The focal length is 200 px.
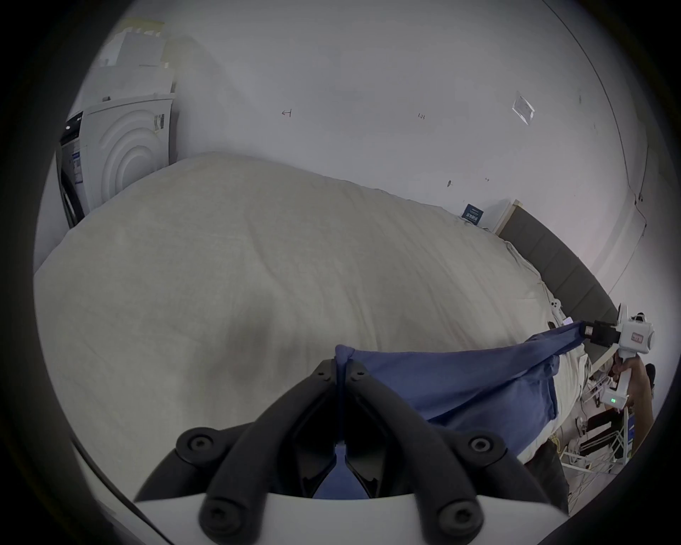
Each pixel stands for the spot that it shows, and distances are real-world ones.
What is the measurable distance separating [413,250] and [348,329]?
34.3cm

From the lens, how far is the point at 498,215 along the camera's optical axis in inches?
46.41

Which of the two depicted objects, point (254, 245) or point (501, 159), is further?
point (501, 159)

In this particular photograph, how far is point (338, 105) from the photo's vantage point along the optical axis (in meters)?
0.73

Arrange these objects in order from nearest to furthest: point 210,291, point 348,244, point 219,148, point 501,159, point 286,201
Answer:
point 210,291 < point 348,244 < point 286,201 < point 219,148 < point 501,159

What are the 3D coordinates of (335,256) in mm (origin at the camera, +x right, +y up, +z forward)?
(-11, 35, 399)

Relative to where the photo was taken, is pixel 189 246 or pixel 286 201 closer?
pixel 189 246

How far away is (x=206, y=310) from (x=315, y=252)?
22.3 cm

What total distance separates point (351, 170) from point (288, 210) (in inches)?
24.94

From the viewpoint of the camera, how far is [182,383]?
155 mm

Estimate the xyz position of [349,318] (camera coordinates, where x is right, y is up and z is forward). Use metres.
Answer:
(0.013, -0.068, 0.298)

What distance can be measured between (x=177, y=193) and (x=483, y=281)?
0.96 m

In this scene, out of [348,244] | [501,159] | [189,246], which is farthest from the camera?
[501,159]

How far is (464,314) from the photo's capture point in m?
0.40

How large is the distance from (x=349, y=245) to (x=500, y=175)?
4.341 ft

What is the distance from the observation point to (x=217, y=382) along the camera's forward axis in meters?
0.17

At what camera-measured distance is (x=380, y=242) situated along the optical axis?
499 millimetres

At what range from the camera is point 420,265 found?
482 millimetres

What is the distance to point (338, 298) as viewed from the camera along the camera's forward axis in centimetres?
32.1

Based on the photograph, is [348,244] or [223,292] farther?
[348,244]

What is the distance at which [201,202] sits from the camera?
405 millimetres

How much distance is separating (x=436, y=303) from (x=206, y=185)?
0.69 m

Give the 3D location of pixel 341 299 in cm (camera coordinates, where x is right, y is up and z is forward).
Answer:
(0.0, -4.2, 32.0)
